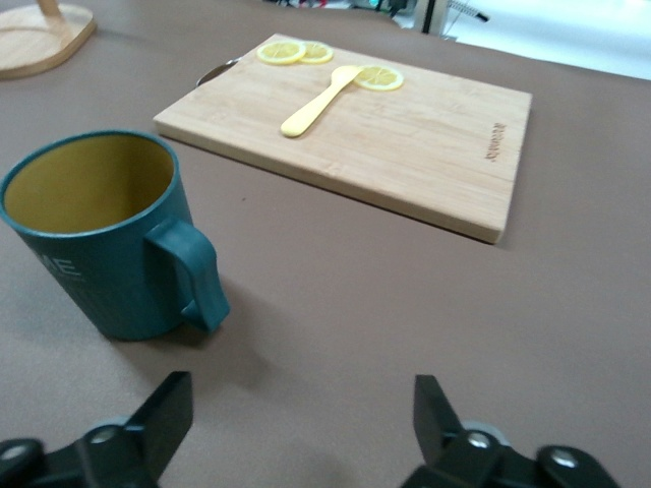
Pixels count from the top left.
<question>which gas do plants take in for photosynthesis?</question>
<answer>Carbon dioxide</answer>
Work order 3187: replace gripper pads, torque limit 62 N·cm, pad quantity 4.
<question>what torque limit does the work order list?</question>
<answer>The work order lists a torque limit of 62 N·cm.</answer>
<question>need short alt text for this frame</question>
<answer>Mug and cutting board on a table</answer>
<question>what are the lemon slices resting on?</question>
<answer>The lemon slices are on the wooden cutting board.</answer>
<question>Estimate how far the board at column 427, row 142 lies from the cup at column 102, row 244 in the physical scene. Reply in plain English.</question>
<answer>I'd say 0.288 meters.</answer>
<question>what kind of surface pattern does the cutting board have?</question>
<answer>Light wood grain</answer>
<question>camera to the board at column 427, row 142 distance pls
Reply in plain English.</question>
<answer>0.365 meters or so.</answer>
